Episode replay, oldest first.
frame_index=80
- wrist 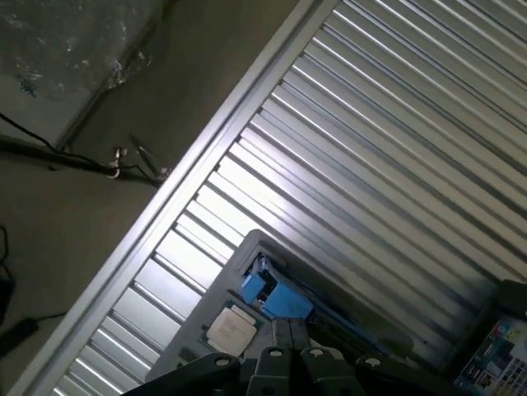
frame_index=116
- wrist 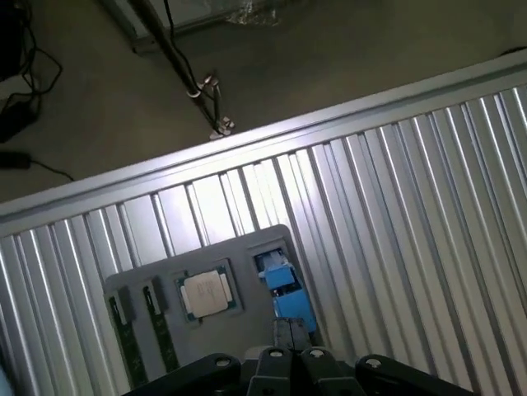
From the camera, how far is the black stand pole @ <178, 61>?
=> Approximately 406 mm.
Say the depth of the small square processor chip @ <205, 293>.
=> Approximately 329 mm.
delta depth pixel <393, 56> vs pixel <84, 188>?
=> Approximately 861 mm.
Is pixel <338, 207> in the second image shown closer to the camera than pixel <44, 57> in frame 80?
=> Yep.
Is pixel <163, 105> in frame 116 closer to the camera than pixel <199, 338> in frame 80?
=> Nope.
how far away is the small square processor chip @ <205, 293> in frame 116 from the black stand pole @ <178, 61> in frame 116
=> Approximately 285 mm.
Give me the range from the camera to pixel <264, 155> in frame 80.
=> Approximately 363 mm.
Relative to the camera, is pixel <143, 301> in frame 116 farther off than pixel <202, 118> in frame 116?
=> Nope.
